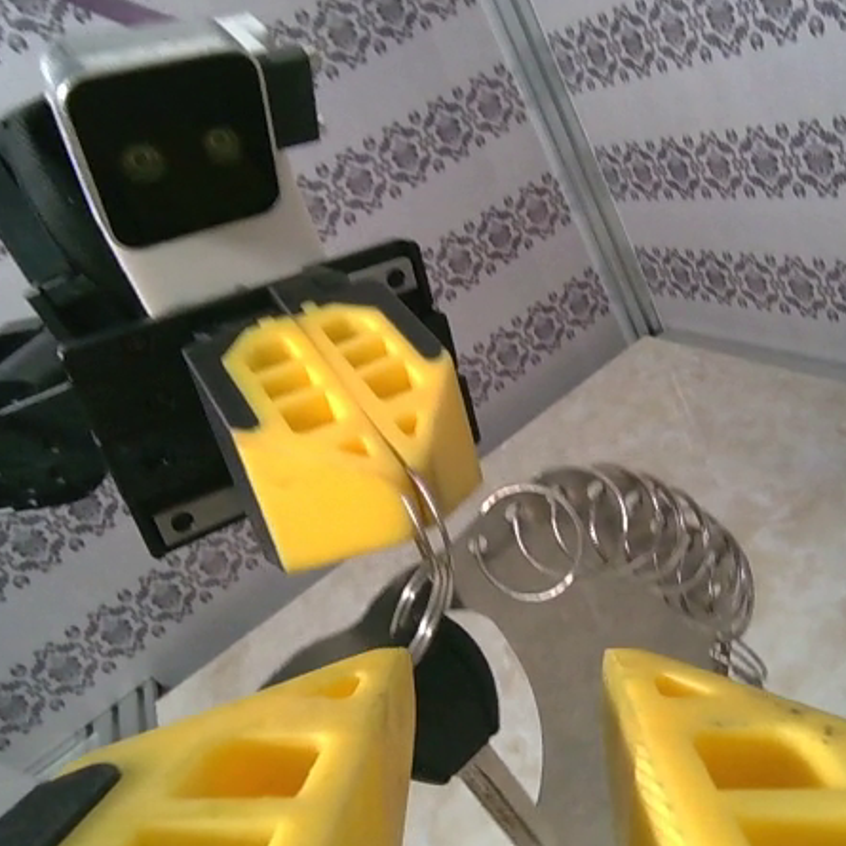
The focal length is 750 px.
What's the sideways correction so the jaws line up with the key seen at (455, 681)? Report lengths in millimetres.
left: 10 mm
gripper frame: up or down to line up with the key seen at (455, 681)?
down
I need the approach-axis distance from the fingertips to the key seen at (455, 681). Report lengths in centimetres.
4.4 cm
